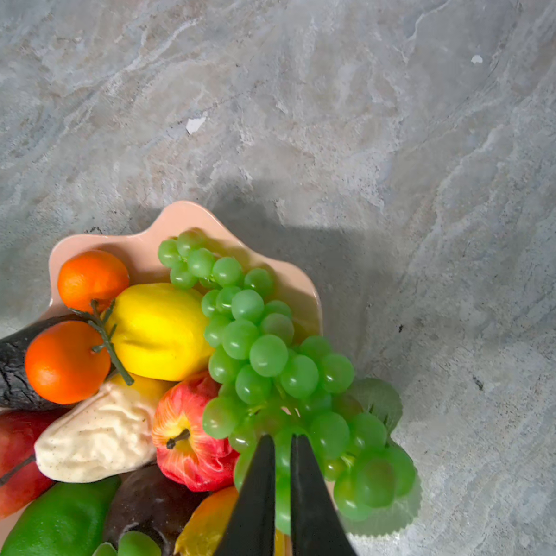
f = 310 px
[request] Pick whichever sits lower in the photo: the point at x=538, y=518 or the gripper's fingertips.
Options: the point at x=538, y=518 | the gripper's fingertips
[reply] the point at x=538, y=518
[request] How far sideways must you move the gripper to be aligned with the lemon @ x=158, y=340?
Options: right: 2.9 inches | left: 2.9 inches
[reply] left: 2.9 inches
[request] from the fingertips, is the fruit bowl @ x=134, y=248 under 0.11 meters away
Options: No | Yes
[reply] No
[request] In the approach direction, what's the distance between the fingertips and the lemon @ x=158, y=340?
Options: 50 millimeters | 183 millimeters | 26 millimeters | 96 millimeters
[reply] 96 millimeters
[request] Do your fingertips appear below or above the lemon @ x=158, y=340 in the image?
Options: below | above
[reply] below
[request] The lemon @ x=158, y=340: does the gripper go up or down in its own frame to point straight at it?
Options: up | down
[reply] down
